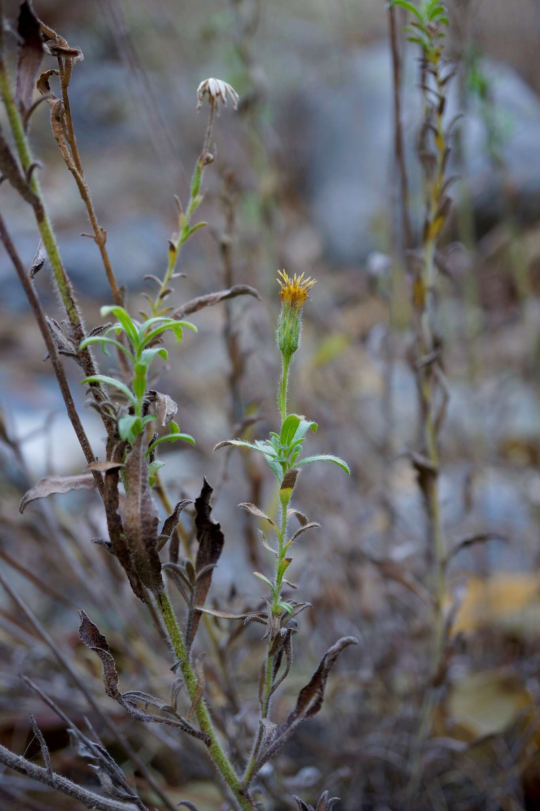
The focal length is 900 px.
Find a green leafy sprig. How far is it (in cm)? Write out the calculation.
Location: (139, 367)
Edge pixels: (123, 307), (150, 473)
Apparent size = √((150 − 123)² + (473 − 307)²) = 168 px
Real size ≈ 5.2 cm
Depth = focal length × real size / apparent size = 900 × 5.2 / 168 = 27.9 cm
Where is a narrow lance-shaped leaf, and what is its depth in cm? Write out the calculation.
Location: (203, 556)
Edge pixels: (190, 647), (205, 478)
Apparent size = √((205 − 190)² + (647 − 478)²) = 170 px
Real size ≈ 5.8 cm
Depth = focal length × real size / apparent size = 900 × 5.8 / 170 = 30.7 cm
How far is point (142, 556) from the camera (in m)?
0.272
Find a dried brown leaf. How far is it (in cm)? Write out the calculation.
Location: (142, 520)
Edge pixels: (137, 437), (153, 593)
Apparent size = √((153 − 137)² + (593 − 437)²) = 157 px
Real size ≈ 4.7 cm
Depth = focal length × real size / apparent size = 900 × 4.7 / 157 = 26.9 cm
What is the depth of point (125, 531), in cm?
27.0
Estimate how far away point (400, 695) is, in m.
0.613
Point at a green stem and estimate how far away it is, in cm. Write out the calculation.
Location: (271, 641)
Edge pixels: (247, 785), (288, 500)
Apparent size = √((288 − 247)² + (785 − 500)²) = 288 px
Real size ≈ 9.8 cm
Depth = focal length × real size / apparent size = 900 × 9.8 / 288 = 30.6 cm
